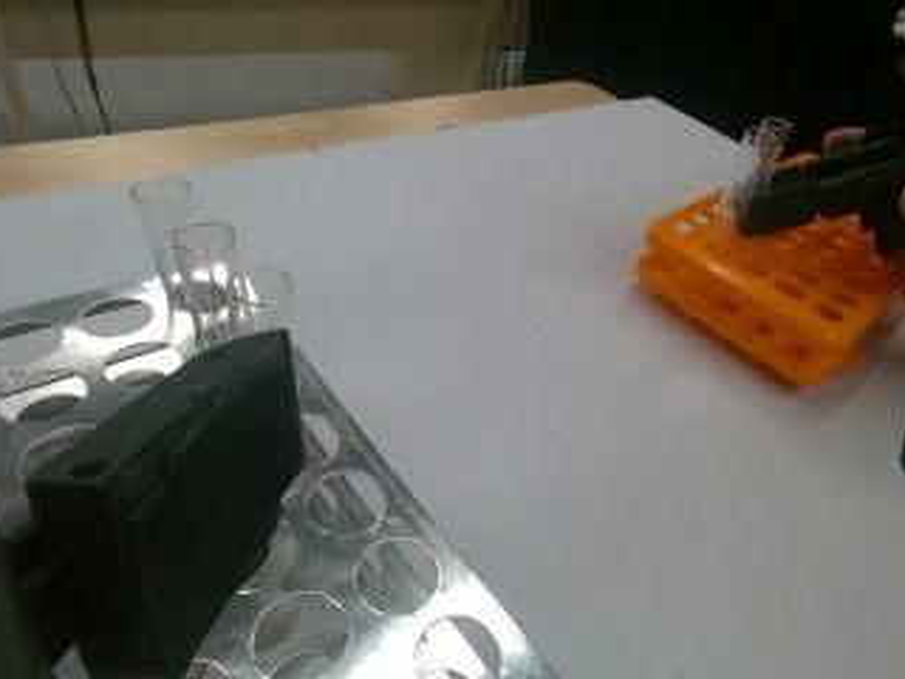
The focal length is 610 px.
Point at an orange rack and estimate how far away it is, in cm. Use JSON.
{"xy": [790, 289], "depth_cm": 33.1}
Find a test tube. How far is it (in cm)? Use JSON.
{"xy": [202, 239], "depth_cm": 16.3}
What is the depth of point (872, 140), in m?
0.35
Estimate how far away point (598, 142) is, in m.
0.55
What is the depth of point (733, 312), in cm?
34.7
